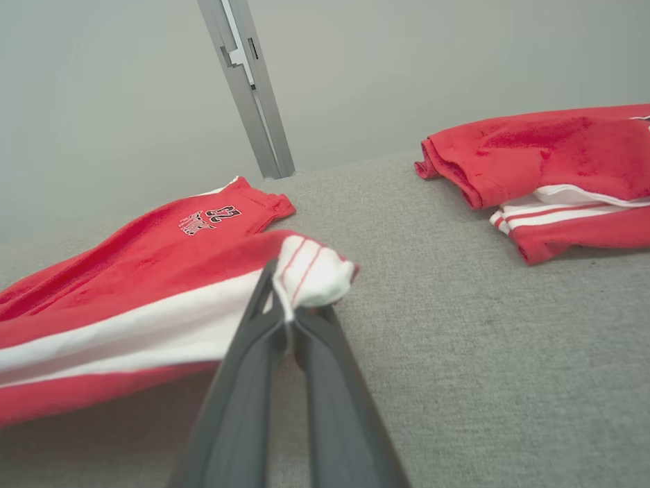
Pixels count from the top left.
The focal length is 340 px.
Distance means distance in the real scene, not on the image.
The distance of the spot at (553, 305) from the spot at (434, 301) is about 6.0 cm.
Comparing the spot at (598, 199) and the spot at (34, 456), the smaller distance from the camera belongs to the spot at (34, 456).
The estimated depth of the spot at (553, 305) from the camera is 20.3 cm.
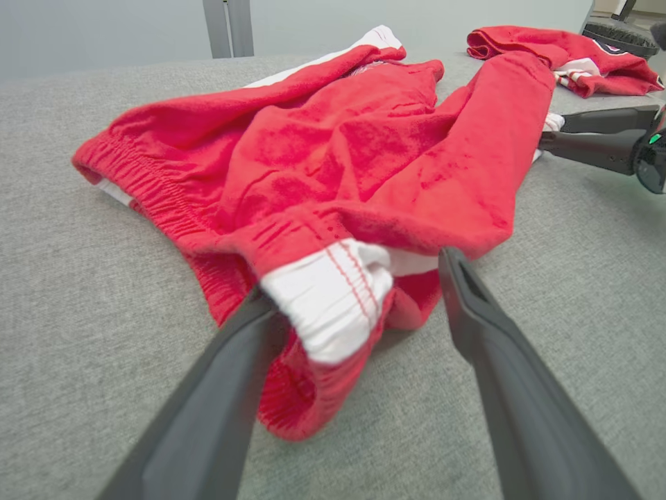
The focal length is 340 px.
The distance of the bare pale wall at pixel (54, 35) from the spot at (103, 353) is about 62.5 cm.
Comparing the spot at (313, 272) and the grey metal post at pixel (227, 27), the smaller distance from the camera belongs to the spot at (313, 272).
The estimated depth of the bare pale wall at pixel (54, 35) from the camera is 51.1 cm.
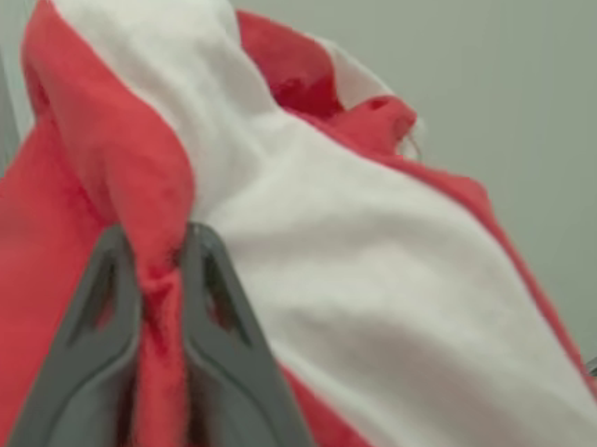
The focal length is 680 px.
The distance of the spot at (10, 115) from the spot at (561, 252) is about 73.8 cm.
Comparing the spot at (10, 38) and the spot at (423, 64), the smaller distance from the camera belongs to the spot at (10, 38).
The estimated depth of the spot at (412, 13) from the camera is 67.4 cm.
